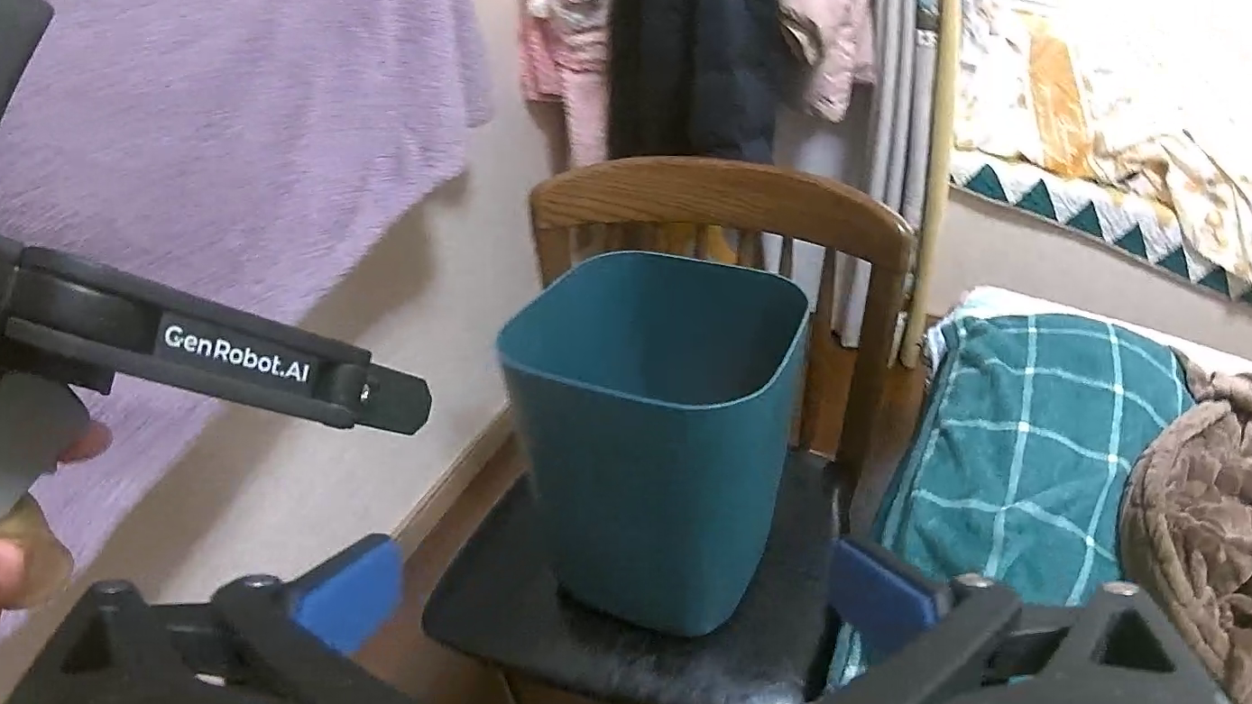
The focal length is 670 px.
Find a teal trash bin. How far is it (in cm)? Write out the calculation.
Position in the image: (651, 375)
Opposite edges: (605, 611), (666, 255)
Apparent span = sqrt((666 - 605)^2 + (611 - 255)^2) = 361 px
Actual span ≈ 34.2 cm
Distance = focal length * actual span / apparent span = 670 * 34.2 / 361 = 63.5 cm
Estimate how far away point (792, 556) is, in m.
0.679
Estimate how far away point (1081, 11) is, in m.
1.537
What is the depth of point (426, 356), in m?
1.213
